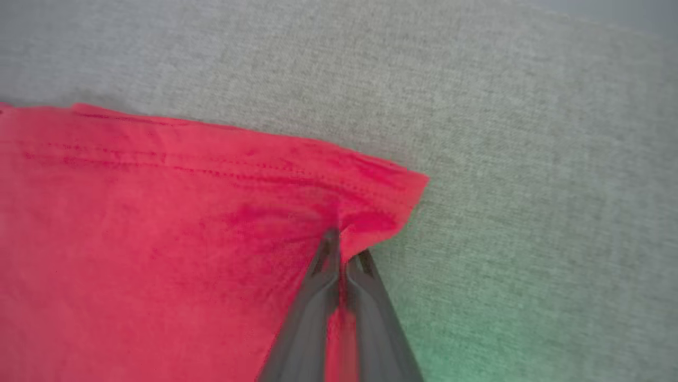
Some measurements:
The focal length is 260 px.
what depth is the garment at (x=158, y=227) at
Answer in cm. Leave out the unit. 9.7
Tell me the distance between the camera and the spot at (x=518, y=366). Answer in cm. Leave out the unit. 9.7
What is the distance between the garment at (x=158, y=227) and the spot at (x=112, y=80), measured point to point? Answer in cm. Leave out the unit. 8.8
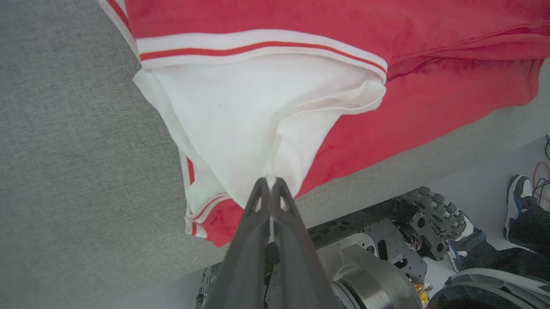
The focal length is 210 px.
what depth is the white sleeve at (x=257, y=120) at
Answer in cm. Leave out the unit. 13.1
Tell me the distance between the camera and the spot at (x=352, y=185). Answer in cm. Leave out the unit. 20.3
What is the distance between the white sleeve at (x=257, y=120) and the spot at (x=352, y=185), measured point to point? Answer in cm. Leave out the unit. 12.3
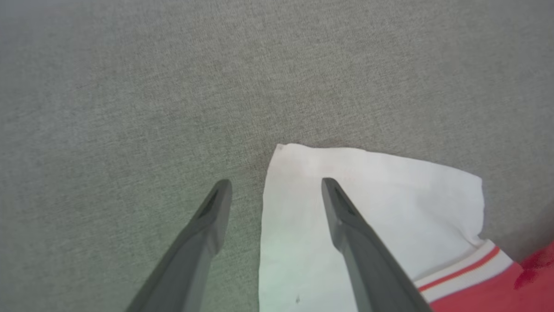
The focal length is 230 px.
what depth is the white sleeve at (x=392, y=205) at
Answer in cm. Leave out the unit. 13.5
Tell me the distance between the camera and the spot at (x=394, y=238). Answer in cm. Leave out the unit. 13.5
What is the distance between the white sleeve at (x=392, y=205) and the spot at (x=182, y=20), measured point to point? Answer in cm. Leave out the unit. 18.0
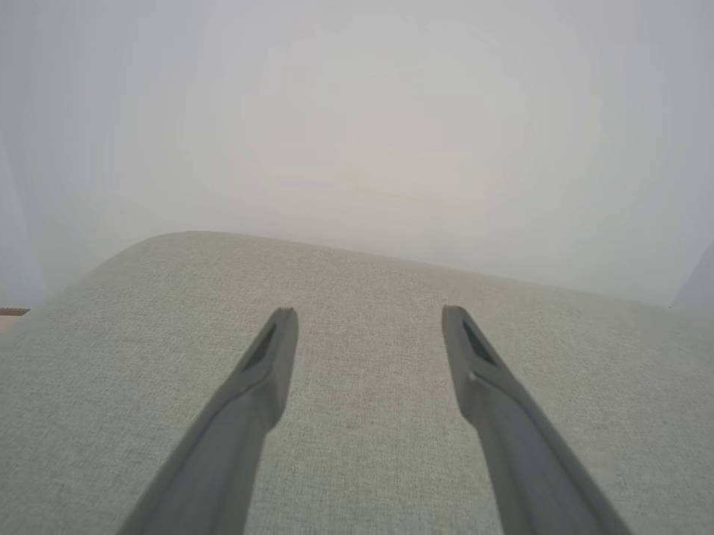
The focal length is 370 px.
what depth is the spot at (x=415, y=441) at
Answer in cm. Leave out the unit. 24.4
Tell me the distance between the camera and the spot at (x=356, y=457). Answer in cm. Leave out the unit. 23.3
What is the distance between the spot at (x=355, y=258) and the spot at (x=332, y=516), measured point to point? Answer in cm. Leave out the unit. 29.7
